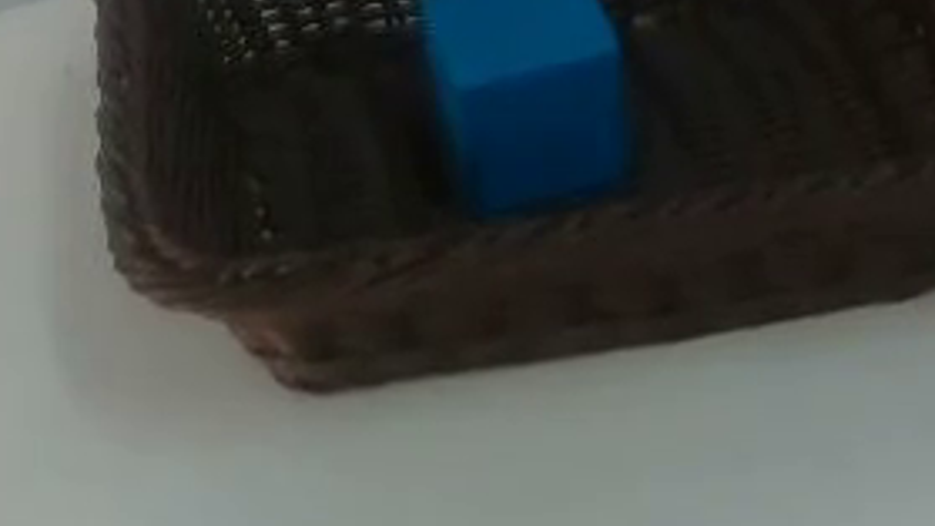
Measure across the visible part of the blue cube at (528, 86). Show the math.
True span ≈ 5.2 cm
Edge pixels: (441, 106), (617, 66)
Span in the image = √((617 - 441)² + (106 - 66)²) = 180 px
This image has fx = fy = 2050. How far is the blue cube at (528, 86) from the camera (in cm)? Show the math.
Distance = focal length × true span / span in the image = 2050 × 5.2 / 180 = 59.2 cm
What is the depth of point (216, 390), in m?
0.606
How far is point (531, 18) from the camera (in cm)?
59.5
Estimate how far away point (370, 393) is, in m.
0.598
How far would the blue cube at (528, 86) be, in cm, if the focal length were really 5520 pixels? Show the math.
Distance = focal length × true span / span in the image = 5520 × 5.2 / 180 = 159.5 cm
